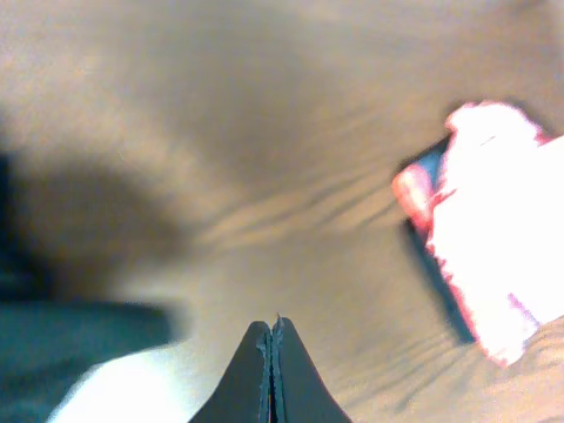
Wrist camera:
From the lens, the surface at [458, 129] is about 42.2 cm away.
Measured from the camera, the surface at [89, 172] is 32.5 cm away.
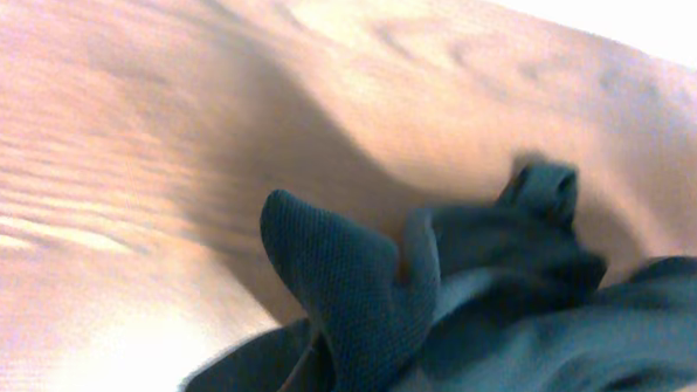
From the lens, the surface at [298, 11] is about 38.2 cm away.
Measured from the camera, the surface at [179, 101] is 32.2 cm away.
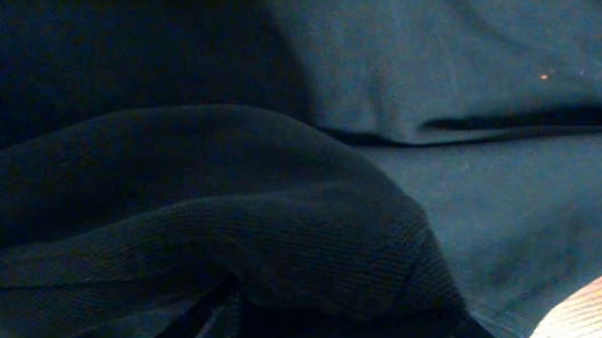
From the lens, the surface at [123, 39] is about 12.9 cm away.
Measured from the camera, the surface at [145, 62] is 13.2 cm away.
